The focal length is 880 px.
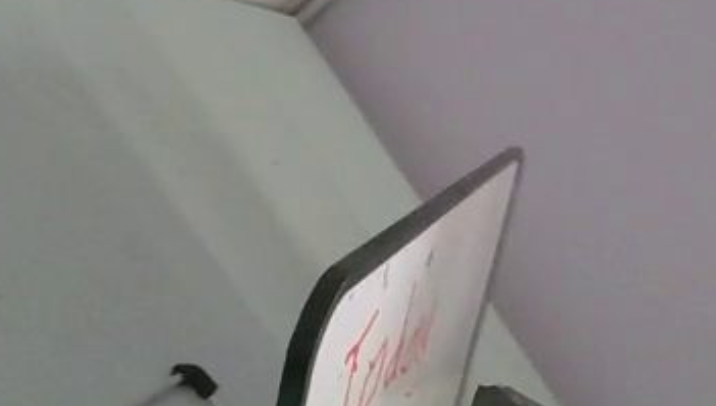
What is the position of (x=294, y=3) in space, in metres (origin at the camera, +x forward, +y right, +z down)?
(0.957, -0.071, -0.210)

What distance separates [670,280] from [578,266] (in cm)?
8.1

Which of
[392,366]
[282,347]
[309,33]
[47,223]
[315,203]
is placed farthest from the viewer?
[309,33]

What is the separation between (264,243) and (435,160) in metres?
0.385

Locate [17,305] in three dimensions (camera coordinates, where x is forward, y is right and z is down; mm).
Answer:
(365, -149, 44)

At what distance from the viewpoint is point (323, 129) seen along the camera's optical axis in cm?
80.0

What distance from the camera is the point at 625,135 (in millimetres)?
863

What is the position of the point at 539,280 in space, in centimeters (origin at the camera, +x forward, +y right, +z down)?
(89.7, 17.5, 7.8)

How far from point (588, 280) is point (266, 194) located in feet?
1.269

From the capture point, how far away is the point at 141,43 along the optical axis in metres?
0.616

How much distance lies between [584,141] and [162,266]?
0.520 metres

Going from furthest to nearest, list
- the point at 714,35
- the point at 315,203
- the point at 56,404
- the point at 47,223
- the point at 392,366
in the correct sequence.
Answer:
the point at 714,35 > the point at 315,203 > the point at 47,223 > the point at 56,404 > the point at 392,366

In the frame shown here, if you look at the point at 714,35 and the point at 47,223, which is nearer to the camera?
the point at 47,223

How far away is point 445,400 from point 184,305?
146 millimetres

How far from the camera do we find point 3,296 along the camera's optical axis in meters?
0.363

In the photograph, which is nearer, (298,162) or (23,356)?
(23,356)

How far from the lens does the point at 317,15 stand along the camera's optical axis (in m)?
0.972

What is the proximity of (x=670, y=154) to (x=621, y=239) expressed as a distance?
0.087 meters

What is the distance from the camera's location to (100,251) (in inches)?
17.18

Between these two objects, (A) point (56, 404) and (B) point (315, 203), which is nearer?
(A) point (56, 404)

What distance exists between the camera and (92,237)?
1.433 ft

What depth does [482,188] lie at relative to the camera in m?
0.359

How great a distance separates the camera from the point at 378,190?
0.810m
